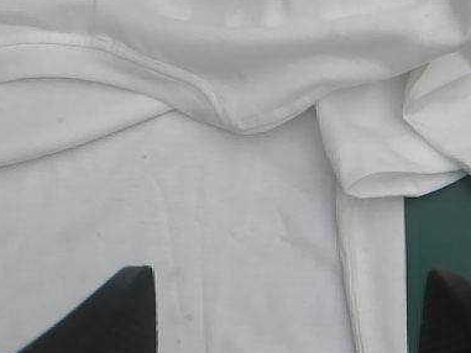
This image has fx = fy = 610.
<question>Is the doubled-over sleeve @ [432, 131] further left than the gripper is? Answer yes or no.</question>
<answer>no</answer>
<question>how far forward must the claw go to be level with the doubled-over sleeve @ [432, 131]
I need it in millimeters.</question>
<answer>I'd say 200 mm.</answer>
